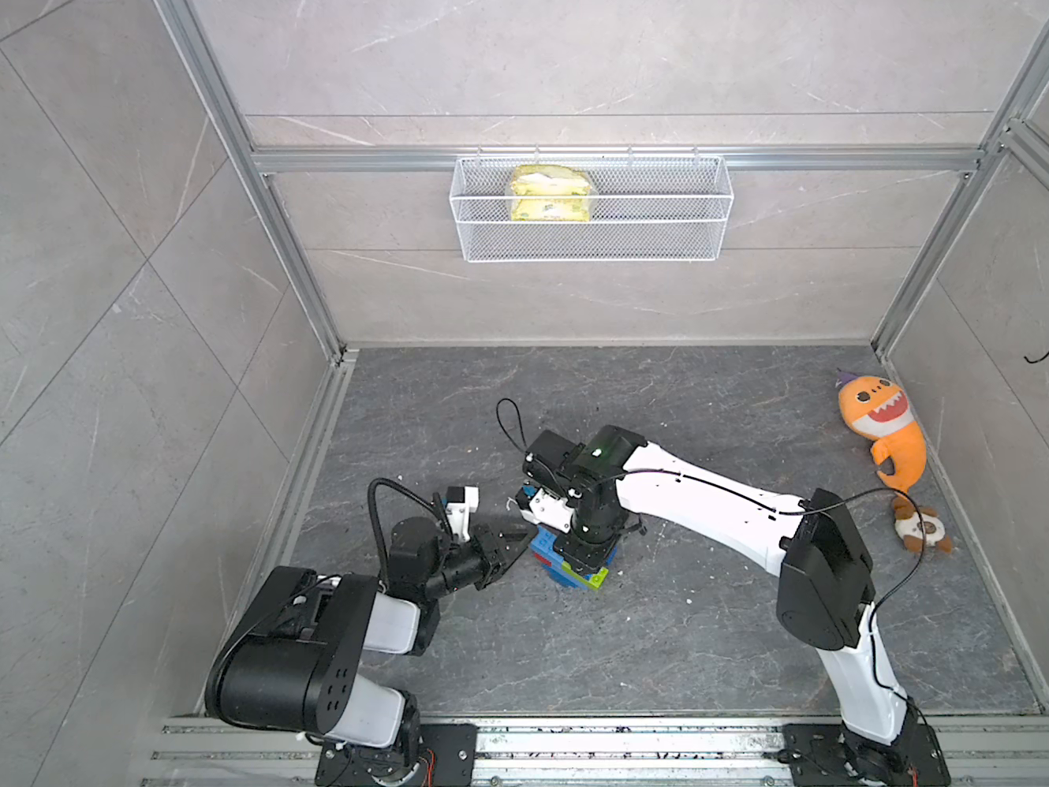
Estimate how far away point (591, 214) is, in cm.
89.6
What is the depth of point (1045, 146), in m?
0.83
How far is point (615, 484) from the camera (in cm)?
59.7
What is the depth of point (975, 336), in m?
1.01
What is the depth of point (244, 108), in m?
0.89
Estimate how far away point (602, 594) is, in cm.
89.2
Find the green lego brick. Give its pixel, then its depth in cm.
(595, 580), 83.3 cm
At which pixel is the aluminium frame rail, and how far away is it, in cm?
(288, 509), 102.7 cm
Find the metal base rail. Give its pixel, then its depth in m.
(468, 778), 0.731 m
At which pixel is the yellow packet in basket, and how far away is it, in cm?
(528, 180), 88.1 cm
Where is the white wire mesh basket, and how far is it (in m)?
(503, 209), 0.907 m
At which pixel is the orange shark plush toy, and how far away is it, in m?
(878, 408), 1.019 m
